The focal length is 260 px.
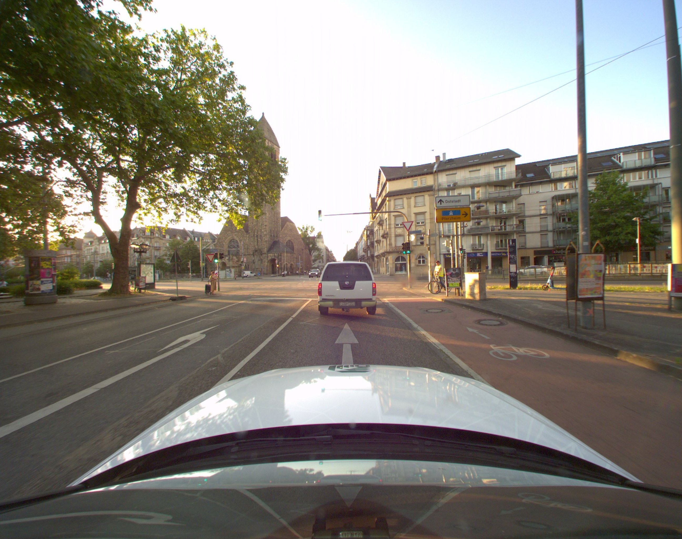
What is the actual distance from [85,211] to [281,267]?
52708mm

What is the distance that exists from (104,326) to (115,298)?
10427 millimetres

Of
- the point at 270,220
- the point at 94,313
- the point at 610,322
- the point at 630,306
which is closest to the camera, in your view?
the point at 610,322

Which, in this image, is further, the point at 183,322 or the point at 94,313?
the point at 94,313

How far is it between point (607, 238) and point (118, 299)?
51.9 metres

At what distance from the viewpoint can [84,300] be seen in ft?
50.1

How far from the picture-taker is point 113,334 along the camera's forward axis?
22.4 feet

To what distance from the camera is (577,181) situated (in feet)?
17.2

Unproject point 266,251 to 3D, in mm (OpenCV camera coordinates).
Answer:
(-23627, -4910, 75657)

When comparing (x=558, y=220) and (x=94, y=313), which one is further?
(x=558, y=220)

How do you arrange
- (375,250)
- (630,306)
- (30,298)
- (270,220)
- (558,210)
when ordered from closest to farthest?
(630,306), (30,298), (558,210), (375,250), (270,220)

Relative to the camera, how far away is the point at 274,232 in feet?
259

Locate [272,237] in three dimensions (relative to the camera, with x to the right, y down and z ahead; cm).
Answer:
(-2237, -910, 7809)

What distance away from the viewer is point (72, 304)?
13.6m

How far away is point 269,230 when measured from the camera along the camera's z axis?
76.7m

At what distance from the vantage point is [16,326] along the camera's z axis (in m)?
8.85

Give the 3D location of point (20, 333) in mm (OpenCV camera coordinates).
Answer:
(-9547, 1894, 7494)

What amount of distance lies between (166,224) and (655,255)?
6497 centimetres

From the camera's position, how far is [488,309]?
7.53 m

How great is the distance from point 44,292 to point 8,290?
1269cm

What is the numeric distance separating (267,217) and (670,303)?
255ft

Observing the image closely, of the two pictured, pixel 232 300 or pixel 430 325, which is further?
pixel 232 300

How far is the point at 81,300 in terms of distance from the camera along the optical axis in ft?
50.0
